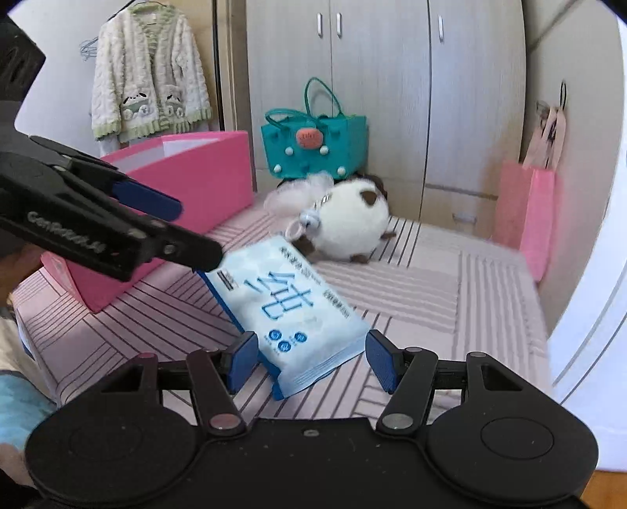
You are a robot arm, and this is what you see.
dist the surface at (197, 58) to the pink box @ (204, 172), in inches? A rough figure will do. 45 inches
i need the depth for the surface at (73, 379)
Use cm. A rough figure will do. 16 centimetres
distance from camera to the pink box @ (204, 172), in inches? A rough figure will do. 12 inches
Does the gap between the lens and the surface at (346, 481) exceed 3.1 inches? nope
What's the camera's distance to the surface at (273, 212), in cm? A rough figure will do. 31 centimetres
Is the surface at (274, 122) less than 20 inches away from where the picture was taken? nope
